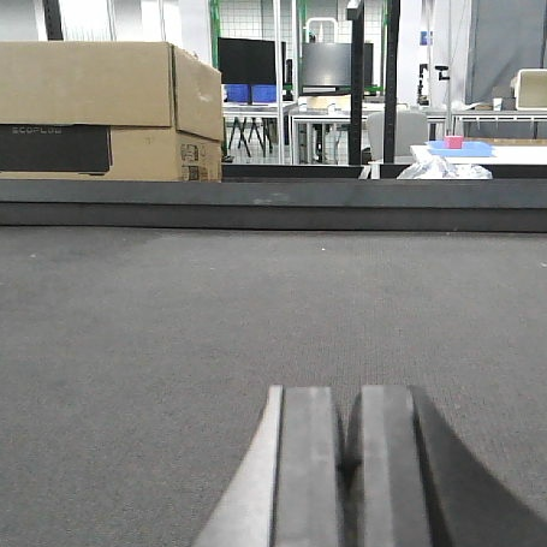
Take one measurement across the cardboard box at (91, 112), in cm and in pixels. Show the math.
Real size ≈ 21.0 cm
Opposite edges: (91, 42), (91, 178)
Apparent size = 178 - 42 = 136 px
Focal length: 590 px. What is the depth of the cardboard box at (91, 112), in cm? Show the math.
Distance from the camera = focal length · real size / apparent size = 590 · 21.0 / 136 = 91.1 cm
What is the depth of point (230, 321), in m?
0.610
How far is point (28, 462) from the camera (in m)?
0.388
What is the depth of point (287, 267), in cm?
77.9
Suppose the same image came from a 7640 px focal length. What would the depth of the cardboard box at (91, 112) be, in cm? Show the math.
Distance from the camera = focal length · real size / apparent size = 7640 · 21.0 / 136 = 1179.7 cm
